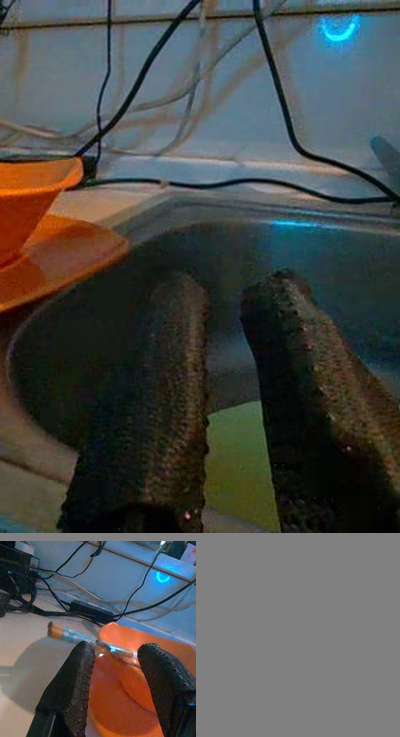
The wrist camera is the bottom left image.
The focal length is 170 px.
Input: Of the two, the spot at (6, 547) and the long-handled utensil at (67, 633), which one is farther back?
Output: The spot at (6, 547).
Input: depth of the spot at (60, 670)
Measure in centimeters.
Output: Roughly 7.6 centimeters.
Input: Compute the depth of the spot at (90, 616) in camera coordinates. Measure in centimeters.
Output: Roughly 46.2 centimeters.
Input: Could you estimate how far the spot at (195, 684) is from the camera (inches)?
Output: Roughly 2.4 inches.
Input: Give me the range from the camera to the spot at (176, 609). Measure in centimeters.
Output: Roughly 48.3 centimeters.
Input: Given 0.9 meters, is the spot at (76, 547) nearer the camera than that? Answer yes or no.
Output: Yes.
